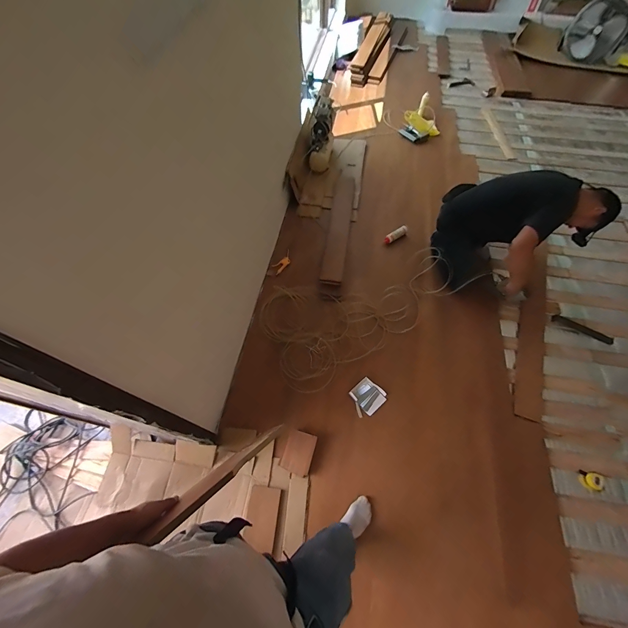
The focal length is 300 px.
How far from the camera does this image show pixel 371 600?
113.6cm

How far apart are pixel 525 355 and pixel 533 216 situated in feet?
2.51

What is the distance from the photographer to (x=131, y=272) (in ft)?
2.98

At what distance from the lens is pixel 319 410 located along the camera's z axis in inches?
58.53

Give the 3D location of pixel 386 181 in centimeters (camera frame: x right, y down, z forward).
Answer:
(53.8, -97.8, 218.8)

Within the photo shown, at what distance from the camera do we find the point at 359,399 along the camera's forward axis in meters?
1.48

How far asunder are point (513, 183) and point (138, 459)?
214.7 centimetres

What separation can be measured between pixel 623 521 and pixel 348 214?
80.04 inches

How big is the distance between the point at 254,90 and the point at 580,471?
2183 mm

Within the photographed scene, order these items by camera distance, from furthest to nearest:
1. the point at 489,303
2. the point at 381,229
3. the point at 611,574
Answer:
the point at 381,229
the point at 489,303
the point at 611,574

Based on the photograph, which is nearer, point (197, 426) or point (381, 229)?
point (197, 426)

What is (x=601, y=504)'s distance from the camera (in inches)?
49.34

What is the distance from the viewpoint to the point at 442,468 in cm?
134.8

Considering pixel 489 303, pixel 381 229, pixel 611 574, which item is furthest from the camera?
pixel 381 229

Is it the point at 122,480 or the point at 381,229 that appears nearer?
the point at 122,480

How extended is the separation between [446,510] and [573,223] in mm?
1418

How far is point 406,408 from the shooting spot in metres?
1.52

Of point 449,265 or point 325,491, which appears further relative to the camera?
point 449,265

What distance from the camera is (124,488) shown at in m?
1.23

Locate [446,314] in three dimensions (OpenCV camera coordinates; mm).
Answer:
(748, 4, 1673)

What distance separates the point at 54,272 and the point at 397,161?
226.8 centimetres

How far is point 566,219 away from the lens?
4.452 ft

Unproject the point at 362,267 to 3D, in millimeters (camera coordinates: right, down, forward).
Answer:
(308, -297, 1900)
